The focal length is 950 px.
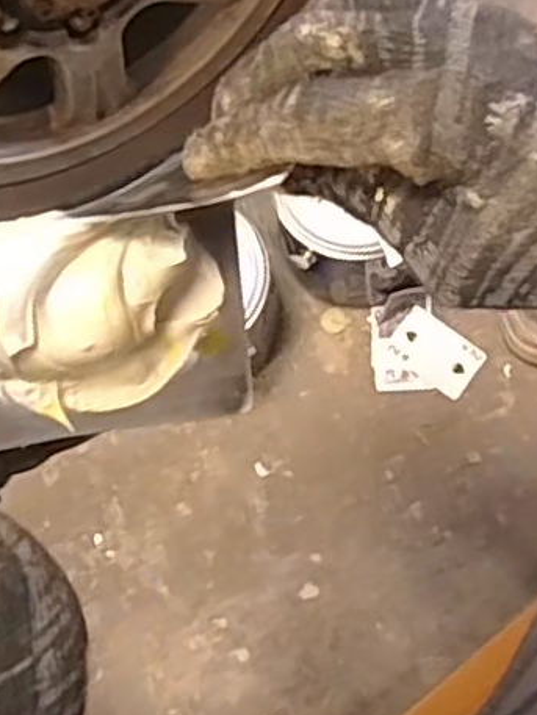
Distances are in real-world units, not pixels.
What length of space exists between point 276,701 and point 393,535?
17.2cm

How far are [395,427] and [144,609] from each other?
281mm

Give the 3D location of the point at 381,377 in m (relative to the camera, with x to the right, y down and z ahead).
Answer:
(0.110, 0.017, 0.934)

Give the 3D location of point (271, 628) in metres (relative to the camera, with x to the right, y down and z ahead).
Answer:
(0.004, 0.234, 0.882)

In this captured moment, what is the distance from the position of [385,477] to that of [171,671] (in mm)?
253

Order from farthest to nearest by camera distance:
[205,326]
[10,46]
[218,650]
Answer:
[218,650] > [10,46] > [205,326]

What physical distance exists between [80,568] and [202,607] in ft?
0.394

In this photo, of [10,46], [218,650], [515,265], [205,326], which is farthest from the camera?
[218,650]

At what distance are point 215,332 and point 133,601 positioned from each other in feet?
2.153

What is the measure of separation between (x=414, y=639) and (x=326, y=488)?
0.150 m

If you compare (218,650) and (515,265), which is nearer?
(515,265)

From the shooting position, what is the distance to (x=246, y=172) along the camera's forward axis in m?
0.269

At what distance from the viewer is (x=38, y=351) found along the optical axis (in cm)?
26.4

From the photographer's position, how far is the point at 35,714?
263 millimetres

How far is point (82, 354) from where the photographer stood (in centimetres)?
26.5

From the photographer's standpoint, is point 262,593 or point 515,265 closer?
point 515,265

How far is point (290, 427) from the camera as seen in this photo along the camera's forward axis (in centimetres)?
93.5

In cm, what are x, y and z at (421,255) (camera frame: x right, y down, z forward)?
(4.4, -2.9, 26.8)

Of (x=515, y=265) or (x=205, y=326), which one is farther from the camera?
(x=205, y=326)

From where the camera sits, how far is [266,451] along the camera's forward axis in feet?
3.057

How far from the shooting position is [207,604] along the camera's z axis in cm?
89.4

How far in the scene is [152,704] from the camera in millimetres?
871

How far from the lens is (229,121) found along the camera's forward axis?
269 mm
